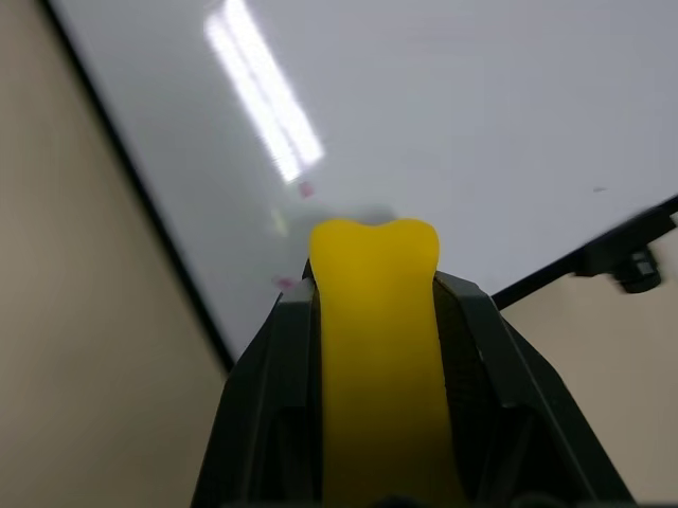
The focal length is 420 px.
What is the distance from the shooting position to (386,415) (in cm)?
7.5

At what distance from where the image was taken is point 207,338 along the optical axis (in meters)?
0.11

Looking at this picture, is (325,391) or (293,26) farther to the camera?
(293,26)

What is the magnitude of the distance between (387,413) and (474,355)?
1.9 cm

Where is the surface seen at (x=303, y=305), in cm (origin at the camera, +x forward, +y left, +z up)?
(7.7, 0.6, -1.0)

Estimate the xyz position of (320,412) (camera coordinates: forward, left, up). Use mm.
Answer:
(71, 2, -27)

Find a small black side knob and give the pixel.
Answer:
(638, 270)

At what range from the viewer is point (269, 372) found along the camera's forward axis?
64 millimetres

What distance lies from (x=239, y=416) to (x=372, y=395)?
26mm

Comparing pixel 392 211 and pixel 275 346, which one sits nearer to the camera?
pixel 275 346

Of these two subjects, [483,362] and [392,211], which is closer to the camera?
[483,362]

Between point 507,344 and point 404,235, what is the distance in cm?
3.5

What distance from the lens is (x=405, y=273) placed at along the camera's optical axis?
89 millimetres

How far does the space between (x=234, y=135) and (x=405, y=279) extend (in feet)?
0.20

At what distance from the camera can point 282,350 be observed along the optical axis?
6.7 centimetres

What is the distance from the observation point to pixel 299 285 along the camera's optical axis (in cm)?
8.9

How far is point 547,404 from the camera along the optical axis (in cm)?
6.1

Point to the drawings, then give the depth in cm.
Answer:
(305,189), 11.3 cm

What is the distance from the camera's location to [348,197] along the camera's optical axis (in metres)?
0.12
